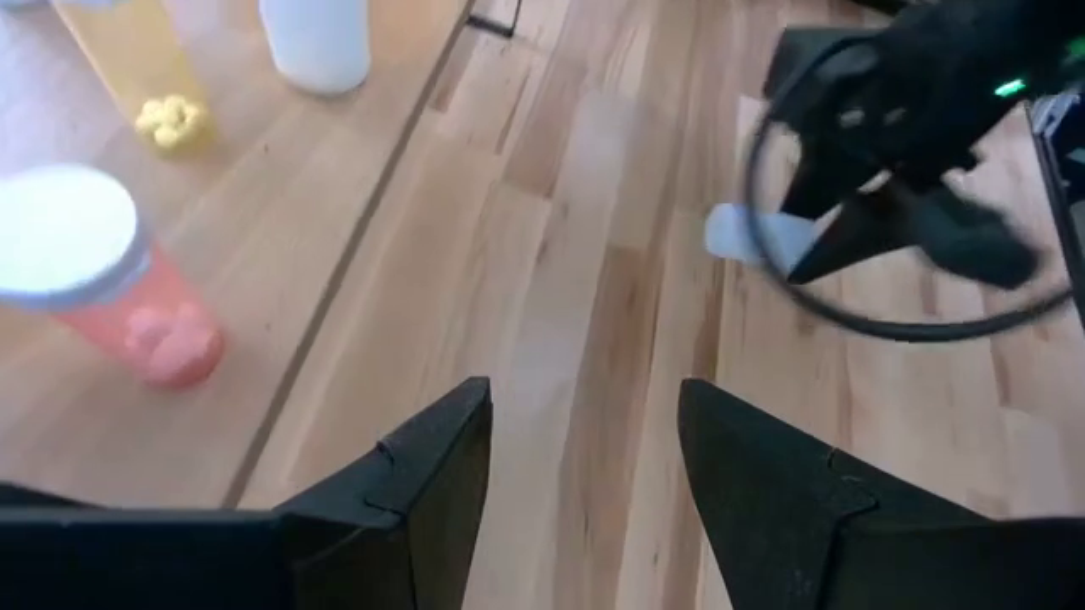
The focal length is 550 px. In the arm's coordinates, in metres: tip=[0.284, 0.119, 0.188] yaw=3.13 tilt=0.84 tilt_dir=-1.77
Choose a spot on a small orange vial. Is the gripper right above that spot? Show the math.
Small orange vial: at (89, 271)
Spot straight below the gripper: (487, 521)
Offset right in the image ≈ -0.093 m
Offset up in the image ≈ 0.016 m
Image right, in the arm's axes = (cos(yaw), sin(yaw)) = (cos(3.13), sin(3.13)) = (-1.000, 0.012)
Image up, in the arm's axes = (-sin(yaw), cos(yaw)) = (-0.012, -1.000)
Move = offset right × image right + offset up × image up = -0.093 × (-1.000, 0.012) + 0.016 × (-0.012, -1.000) = (0.093, -0.017) m
New position = tip + move = (0.284, 0.119) + (0.093, -0.017) = (0.377, 0.102) m
Distance to move = √(0.093² + (-0.017)²) = 0.095 m
Lined up (within 0.02 m)? 0.095 ≥ 0.02, so no
